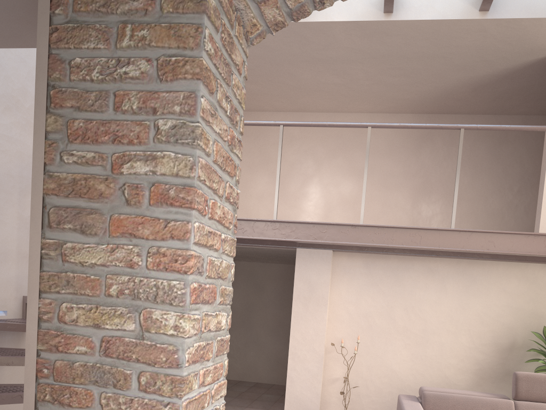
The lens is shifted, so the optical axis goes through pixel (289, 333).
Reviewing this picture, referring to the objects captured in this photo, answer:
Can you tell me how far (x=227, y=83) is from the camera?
1373mm

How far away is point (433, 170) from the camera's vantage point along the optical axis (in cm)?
701

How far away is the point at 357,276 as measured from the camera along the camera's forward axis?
5.48 metres

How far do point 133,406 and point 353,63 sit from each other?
18.6 ft

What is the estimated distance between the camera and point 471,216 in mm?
6962

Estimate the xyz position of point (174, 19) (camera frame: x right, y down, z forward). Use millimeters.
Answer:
(-282, -772, 1187)

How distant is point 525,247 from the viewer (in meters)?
4.52

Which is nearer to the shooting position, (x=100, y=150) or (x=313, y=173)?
(x=100, y=150)

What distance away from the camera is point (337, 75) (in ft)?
19.7

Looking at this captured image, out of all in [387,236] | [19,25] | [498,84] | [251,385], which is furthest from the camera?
[251,385]

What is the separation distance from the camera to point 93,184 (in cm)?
124

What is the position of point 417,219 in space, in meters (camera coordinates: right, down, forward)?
(1.87, -1.68, 7.09)

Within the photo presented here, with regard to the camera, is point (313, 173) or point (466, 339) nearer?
point (466, 339)

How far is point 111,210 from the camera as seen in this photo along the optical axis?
1.24 metres

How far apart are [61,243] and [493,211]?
6816mm

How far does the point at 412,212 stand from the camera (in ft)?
23.3

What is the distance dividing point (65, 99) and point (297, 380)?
444 cm

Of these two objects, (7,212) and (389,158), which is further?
(389,158)

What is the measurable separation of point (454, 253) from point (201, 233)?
4549 millimetres

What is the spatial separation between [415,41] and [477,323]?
307 cm

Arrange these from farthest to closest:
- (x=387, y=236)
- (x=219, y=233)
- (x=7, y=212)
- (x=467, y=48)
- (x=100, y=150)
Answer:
(x=467, y=48), (x=387, y=236), (x=7, y=212), (x=219, y=233), (x=100, y=150)

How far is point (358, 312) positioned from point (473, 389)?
1537 mm

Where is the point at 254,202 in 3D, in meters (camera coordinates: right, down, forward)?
(-0.54, -2.03, 7.47)
